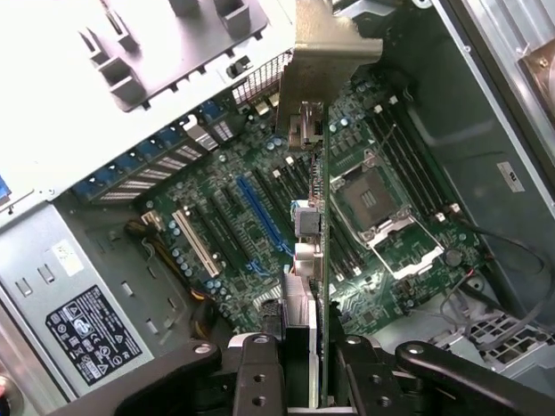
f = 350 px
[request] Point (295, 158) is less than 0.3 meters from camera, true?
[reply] no
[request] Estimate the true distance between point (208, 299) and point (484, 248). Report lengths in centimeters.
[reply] 32.4 centimeters
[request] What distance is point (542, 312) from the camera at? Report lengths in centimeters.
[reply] 38.1 centimeters
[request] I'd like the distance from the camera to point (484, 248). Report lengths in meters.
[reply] 0.413 meters
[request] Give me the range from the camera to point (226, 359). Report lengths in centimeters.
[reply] 10.5 centimeters
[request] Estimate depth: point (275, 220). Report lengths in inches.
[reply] 16.1 inches
